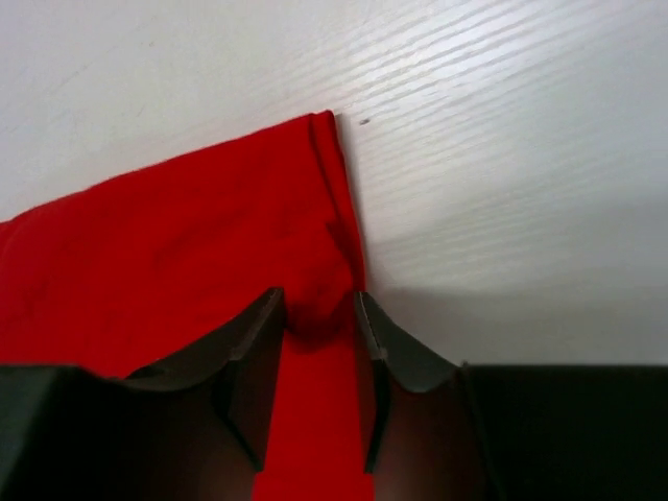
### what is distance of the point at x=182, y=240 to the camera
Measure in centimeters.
Close to 20.7 cm.

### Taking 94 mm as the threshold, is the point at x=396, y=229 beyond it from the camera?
yes

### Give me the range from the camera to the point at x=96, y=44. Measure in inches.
Estimated at 8.6 in.

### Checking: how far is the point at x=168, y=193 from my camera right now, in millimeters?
It's 207 mm away.

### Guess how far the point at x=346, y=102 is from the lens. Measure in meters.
The camera is 0.165 m from the point at x=346, y=102.

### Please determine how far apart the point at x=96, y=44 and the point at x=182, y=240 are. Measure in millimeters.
About 120 mm.

